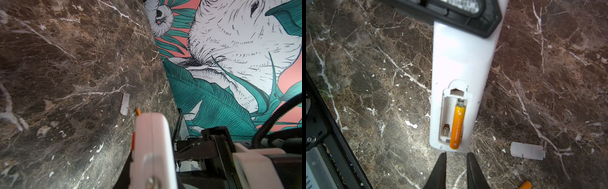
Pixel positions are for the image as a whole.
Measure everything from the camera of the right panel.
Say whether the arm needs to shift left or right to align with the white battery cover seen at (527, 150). right
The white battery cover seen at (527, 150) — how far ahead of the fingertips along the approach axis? roughly 7.9 centimeters
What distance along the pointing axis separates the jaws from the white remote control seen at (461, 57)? roughly 2.4 centimeters
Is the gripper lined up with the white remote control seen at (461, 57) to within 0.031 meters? nope
